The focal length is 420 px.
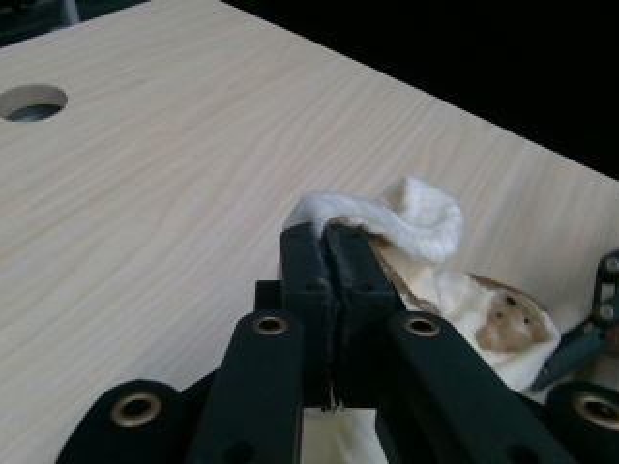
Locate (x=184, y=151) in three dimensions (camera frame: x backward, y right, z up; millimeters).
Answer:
(-287, -87, 56)

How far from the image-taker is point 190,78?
1.140 feet

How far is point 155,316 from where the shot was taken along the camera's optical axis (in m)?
0.205

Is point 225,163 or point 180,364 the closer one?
point 180,364

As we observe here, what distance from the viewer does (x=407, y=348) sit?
2.68 inches

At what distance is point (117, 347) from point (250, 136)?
17.9 centimetres

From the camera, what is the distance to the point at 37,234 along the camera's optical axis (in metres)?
0.223

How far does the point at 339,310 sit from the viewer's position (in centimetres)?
8.7

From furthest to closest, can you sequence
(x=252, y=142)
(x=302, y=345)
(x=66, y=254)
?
(x=252, y=142)
(x=66, y=254)
(x=302, y=345)

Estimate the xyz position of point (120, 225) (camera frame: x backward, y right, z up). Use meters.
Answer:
(-0.237, -0.110, 0.004)

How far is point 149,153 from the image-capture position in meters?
0.280

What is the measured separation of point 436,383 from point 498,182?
293 mm

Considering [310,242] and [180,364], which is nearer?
[310,242]

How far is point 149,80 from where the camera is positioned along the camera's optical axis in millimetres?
337

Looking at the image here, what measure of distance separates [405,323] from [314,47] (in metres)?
0.397

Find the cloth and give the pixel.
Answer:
[422, 219]

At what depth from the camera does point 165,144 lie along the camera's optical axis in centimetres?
29.0

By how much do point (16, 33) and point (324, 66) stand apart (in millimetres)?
1716
